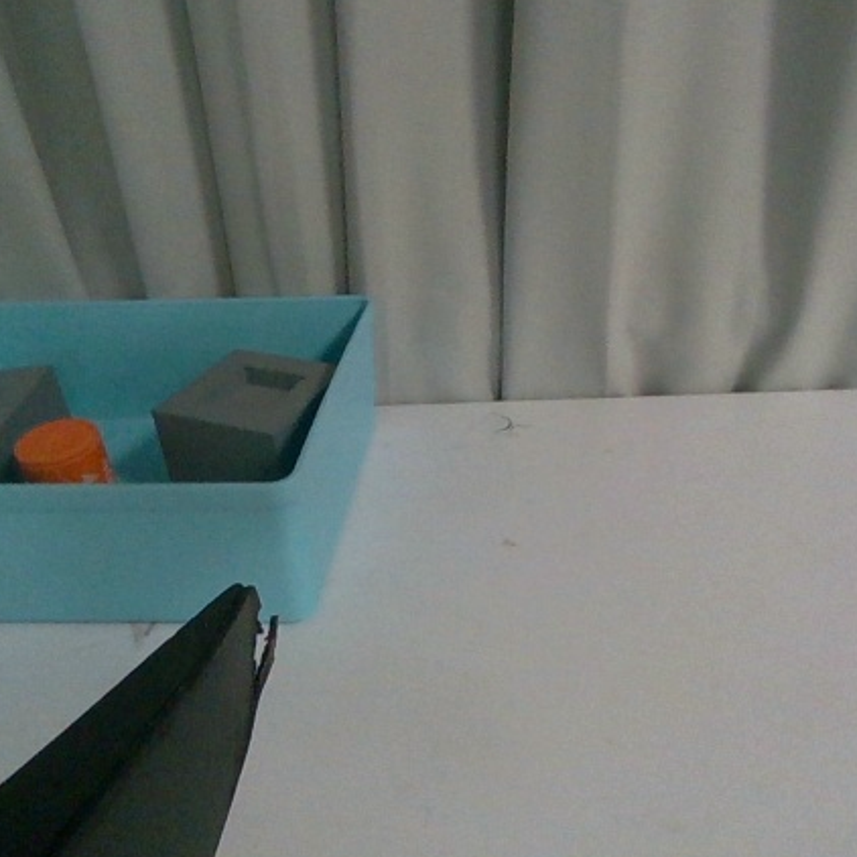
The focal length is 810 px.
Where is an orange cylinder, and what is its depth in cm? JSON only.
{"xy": [66, 449], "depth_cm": 46.8}
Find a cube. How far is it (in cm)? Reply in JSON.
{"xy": [236, 425], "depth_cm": 48.2}
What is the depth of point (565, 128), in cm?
53.3
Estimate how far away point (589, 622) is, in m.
0.461
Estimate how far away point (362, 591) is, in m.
0.485
